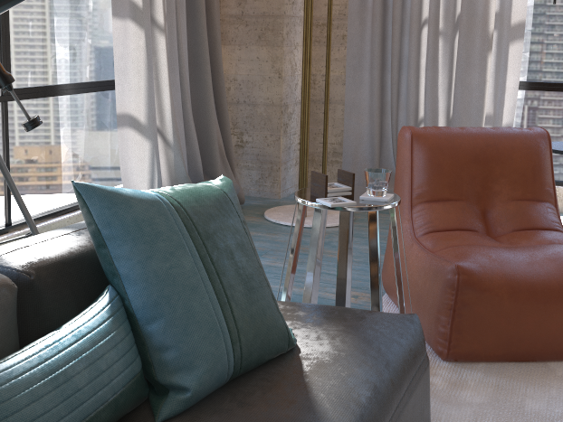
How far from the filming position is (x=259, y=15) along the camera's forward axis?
5346 mm

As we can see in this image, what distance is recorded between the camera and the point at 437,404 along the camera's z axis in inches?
101

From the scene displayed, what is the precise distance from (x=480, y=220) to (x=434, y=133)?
0.41 m

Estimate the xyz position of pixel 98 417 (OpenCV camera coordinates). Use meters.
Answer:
(-0.33, 0.38, 1.48)

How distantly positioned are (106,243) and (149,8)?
289cm

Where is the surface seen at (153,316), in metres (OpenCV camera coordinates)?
(-0.26, 0.22, 1.66)

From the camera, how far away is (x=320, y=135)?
232 inches

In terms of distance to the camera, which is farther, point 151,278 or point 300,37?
point 300,37

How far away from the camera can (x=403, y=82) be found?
543cm

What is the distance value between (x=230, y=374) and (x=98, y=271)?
1.20 ft

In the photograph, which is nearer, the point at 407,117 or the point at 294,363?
the point at 294,363

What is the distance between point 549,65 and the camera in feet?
17.3

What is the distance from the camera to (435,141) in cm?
339

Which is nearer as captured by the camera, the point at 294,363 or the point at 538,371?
the point at 294,363

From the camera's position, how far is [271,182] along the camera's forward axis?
5.56 meters

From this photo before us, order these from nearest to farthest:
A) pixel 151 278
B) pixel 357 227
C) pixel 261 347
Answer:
pixel 151 278
pixel 261 347
pixel 357 227

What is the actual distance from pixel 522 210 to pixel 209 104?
7.08 ft

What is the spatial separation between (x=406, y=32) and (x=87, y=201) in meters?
4.08

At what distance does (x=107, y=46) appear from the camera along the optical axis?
4449mm

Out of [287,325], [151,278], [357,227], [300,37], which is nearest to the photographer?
[151,278]

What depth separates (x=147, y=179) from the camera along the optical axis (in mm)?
4520

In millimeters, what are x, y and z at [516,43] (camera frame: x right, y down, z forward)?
(1491, -1064, 5078)

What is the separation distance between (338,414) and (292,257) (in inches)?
39.8
